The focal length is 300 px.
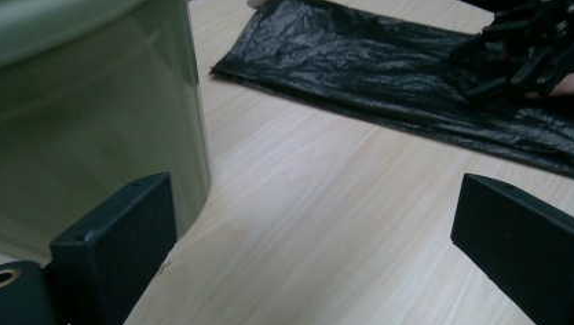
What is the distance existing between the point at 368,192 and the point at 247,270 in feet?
0.418

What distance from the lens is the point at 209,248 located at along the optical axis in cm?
23.9

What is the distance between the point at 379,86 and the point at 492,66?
158 mm

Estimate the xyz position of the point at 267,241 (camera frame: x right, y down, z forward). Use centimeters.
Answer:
(-1.6, 6.5, 24.4)

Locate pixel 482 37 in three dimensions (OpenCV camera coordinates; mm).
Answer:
(242, -154, 366)

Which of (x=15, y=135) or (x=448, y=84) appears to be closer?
(x=15, y=135)

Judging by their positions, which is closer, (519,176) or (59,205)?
(59,205)

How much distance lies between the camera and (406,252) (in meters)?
0.242

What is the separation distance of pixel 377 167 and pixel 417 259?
0.301 ft

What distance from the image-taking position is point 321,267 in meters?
0.233

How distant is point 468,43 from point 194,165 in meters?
0.366

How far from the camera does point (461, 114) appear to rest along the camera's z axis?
0.333m

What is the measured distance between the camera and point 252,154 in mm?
295

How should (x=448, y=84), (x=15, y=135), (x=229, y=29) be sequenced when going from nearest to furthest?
1. (x=15, y=135)
2. (x=448, y=84)
3. (x=229, y=29)

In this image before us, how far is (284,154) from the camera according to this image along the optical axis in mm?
296

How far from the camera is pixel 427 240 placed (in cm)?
24.8

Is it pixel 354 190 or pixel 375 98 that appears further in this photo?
pixel 375 98

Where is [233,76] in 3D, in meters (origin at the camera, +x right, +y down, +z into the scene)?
(-0.064, -0.103, 0.358)

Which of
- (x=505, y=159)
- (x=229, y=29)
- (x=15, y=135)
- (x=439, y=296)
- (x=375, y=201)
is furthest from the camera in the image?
(x=229, y=29)

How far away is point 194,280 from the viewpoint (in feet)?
0.735

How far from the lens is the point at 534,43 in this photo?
0.321 meters

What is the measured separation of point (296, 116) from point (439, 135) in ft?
0.501
